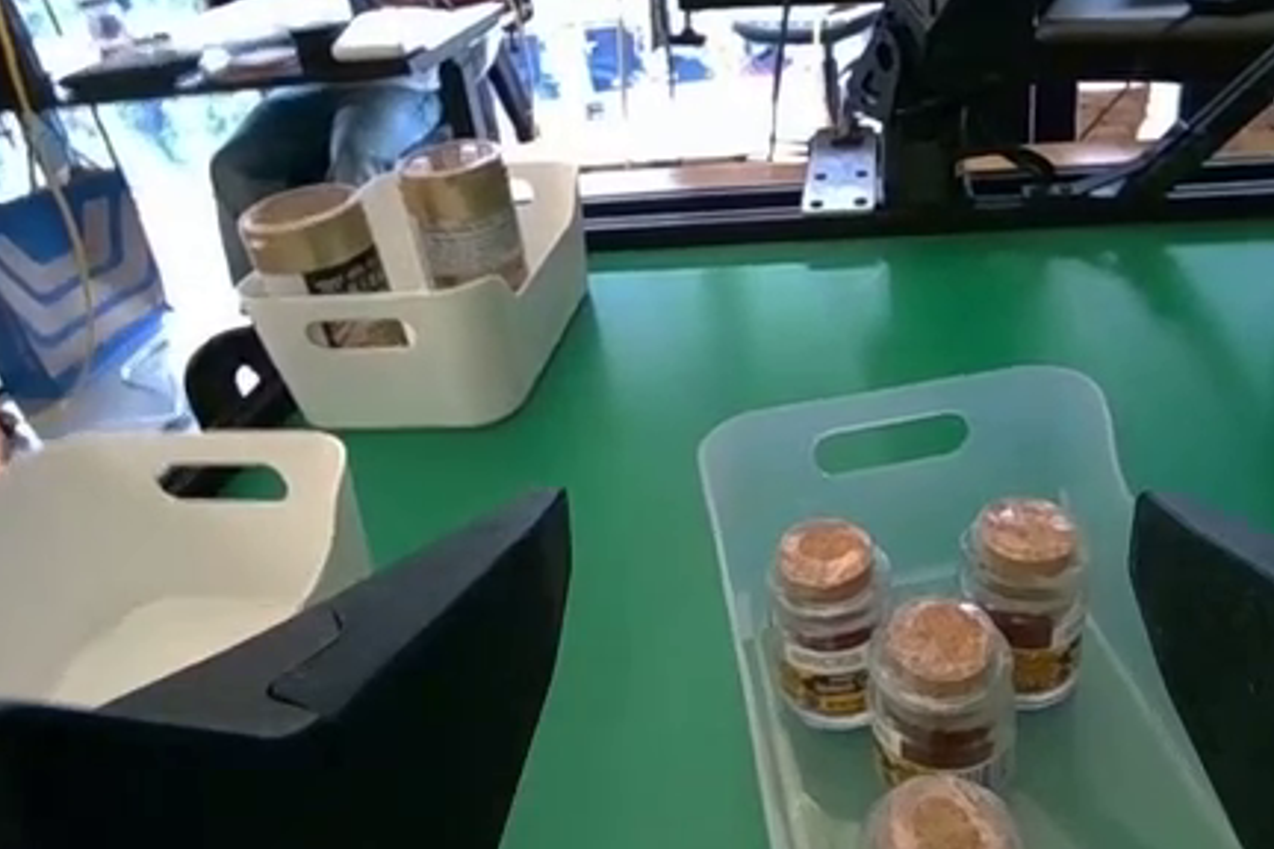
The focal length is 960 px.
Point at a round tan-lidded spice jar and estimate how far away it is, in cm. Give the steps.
Location: (830, 561)
Endpoints: (828, 520), (828, 729)
Size in the image = 729 - 520 = 209 px
Physical size ≈ 6.7 cm
Distance from the camera = focal length × physical size / size in the image = 960 × 6.7 / 209 = 30.8 cm
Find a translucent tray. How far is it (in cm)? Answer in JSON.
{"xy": [1113, 797], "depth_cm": 28.5}
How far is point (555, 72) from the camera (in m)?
3.27
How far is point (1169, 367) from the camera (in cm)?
48.3
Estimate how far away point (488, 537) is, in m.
0.09
